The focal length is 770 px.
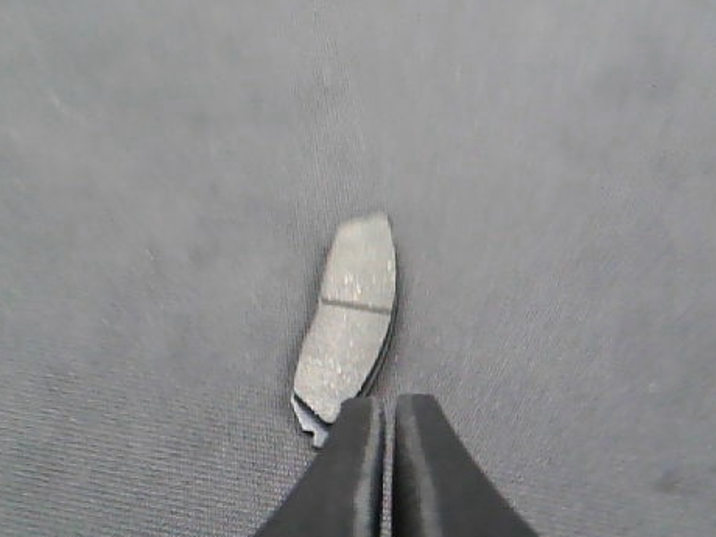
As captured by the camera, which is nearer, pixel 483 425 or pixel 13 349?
pixel 483 425

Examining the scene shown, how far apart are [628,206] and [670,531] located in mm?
155

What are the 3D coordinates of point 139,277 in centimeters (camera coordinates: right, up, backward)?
(-10.3, -0.4, -37.0)

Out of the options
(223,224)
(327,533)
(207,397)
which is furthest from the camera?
(223,224)

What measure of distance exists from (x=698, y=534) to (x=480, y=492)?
0.254 m

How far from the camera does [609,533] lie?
303 millimetres

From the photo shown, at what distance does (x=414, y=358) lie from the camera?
34.3 centimetres

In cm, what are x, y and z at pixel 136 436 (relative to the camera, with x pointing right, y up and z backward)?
(-9.3, -7.1, -33.1)

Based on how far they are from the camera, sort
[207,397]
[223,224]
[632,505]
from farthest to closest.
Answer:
[223,224] > [207,397] > [632,505]

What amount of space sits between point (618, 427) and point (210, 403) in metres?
0.174

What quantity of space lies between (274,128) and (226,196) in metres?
0.049

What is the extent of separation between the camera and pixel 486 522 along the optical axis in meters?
0.084

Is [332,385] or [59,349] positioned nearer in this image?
[332,385]

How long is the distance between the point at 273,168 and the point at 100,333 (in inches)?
4.63

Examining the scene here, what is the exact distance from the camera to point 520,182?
1.274 ft

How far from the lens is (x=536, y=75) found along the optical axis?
0.424 meters

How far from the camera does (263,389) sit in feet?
1.112

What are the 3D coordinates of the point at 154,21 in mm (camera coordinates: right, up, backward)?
(-119, 145, -456)

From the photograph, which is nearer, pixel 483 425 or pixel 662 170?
pixel 483 425

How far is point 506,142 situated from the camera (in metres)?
0.402

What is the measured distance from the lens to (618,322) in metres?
0.347

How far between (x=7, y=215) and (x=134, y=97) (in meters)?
0.092

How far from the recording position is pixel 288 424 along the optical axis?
0.331m
